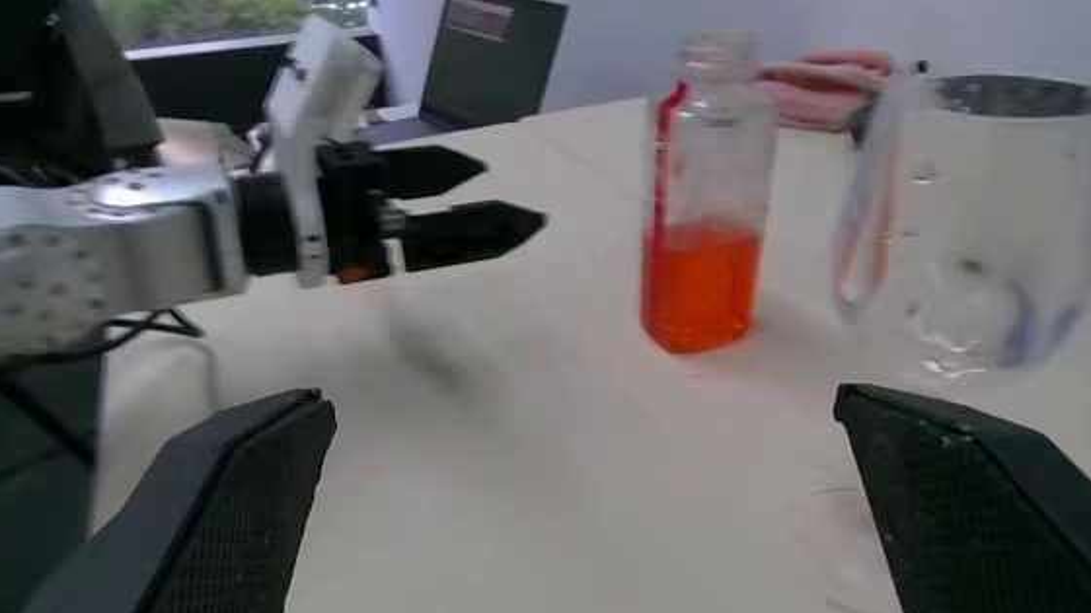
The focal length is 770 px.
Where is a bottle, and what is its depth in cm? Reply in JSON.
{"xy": [715, 127], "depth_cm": 34.6}
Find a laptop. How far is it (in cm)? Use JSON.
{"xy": [495, 49], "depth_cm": 100.1}
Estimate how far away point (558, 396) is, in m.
0.382
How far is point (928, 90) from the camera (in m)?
0.213
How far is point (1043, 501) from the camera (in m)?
0.068
